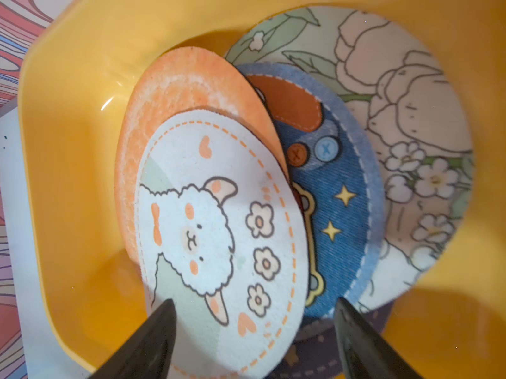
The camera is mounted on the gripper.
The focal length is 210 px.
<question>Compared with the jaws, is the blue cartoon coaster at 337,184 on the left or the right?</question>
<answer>right</answer>
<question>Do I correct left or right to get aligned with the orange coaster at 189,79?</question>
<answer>left</answer>
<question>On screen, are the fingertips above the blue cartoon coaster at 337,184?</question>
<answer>no</answer>
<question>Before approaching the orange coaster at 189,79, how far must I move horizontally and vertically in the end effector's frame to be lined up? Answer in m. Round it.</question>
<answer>left by 0.05 m / up by 0.09 m</answer>
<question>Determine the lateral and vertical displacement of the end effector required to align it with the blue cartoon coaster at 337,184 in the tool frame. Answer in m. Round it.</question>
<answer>right by 0.04 m / up by 0.04 m</answer>
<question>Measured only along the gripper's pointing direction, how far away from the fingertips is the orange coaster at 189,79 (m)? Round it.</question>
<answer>about 0.11 m</answer>
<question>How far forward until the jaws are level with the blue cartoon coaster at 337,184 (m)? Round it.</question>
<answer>about 0.04 m</answer>
